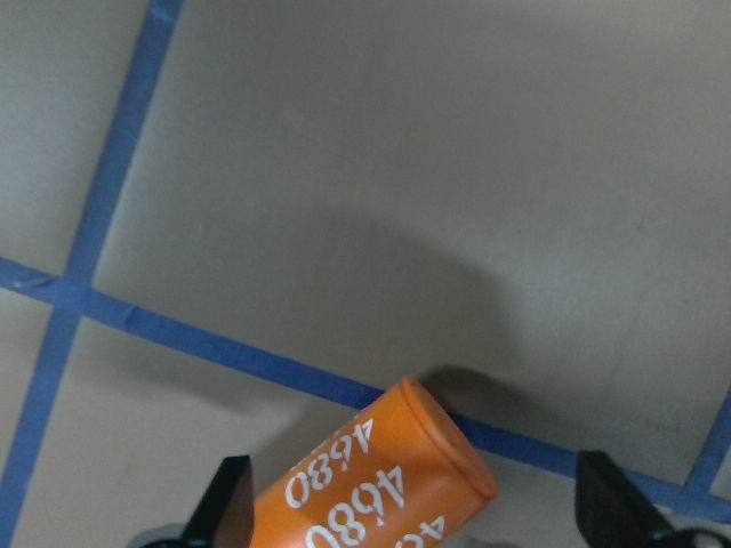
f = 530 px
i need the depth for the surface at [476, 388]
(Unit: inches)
approximately 7.6 inches
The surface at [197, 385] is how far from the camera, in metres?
approximately 0.189 metres
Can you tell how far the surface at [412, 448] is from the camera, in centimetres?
approximately 15.1 centimetres
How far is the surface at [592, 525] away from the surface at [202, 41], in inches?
approximately 7.3 inches
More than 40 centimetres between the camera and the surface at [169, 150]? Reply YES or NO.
NO
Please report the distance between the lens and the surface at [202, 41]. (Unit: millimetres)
approximately 175 millimetres
